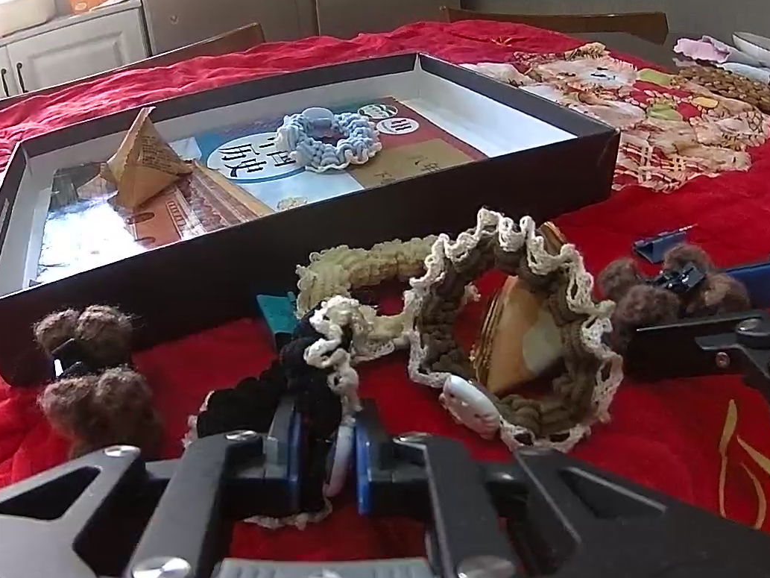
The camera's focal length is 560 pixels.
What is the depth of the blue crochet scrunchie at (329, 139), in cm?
34.1
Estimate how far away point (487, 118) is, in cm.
35.7
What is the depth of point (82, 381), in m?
0.147
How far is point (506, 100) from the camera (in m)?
0.344
